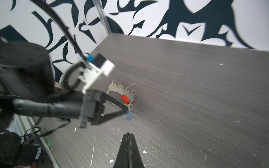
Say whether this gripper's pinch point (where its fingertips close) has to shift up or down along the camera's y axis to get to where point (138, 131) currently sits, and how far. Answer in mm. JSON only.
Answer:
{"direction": "down", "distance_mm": 94}

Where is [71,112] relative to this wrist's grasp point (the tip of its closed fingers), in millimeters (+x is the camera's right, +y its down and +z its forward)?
(-107, -1, 86)

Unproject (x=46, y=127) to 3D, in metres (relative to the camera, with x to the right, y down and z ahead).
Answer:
(-0.363, 0.175, 0.417)

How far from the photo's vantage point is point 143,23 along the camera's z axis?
1.918 ft

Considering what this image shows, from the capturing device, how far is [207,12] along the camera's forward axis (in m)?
0.396

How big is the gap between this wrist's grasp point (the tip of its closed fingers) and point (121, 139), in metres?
0.252

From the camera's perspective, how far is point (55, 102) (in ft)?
0.566

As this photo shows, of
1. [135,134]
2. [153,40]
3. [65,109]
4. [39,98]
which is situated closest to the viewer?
[39,98]

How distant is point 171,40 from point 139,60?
244 millimetres

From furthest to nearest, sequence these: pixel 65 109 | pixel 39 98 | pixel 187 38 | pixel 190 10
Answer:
pixel 187 38
pixel 190 10
pixel 65 109
pixel 39 98

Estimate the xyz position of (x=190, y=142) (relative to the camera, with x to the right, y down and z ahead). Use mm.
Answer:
(176, 153, 263)

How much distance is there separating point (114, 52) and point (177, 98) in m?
0.452

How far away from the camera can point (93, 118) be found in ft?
0.632

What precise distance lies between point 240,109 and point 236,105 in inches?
0.42

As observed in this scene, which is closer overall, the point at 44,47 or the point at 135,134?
the point at 135,134

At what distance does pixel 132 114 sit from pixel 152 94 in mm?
106

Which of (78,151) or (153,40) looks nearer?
(78,151)

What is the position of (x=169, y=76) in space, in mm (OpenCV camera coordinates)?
(175, -35, 401)

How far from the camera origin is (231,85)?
319 mm

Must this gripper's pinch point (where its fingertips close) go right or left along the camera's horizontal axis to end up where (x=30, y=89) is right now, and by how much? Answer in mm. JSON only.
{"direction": "left", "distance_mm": 133}

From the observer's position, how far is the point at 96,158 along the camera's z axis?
30.2 centimetres

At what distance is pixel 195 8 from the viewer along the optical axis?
408mm

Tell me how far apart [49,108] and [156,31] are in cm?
62.1

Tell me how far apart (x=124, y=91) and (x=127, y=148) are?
0.346m

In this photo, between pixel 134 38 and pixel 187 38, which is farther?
pixel 134 38

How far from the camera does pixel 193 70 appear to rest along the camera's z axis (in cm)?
38.6

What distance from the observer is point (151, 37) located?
2.039 ft
